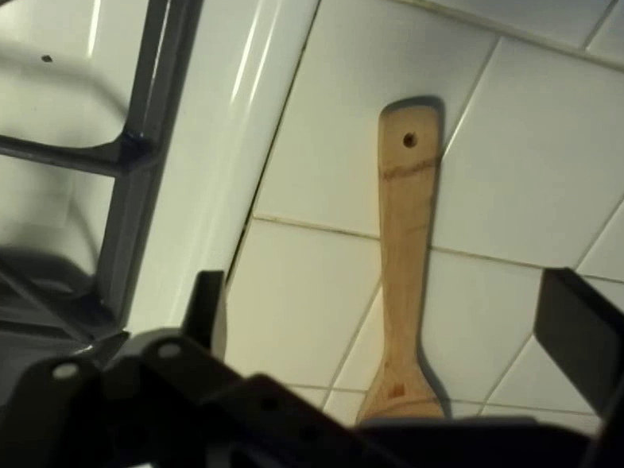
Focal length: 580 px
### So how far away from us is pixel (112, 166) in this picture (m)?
0.236

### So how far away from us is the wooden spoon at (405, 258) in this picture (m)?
0.316

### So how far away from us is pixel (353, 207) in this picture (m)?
0.296

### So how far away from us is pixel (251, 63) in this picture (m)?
0.246

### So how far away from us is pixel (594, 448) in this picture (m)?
0.082

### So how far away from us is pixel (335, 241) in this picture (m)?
0.306

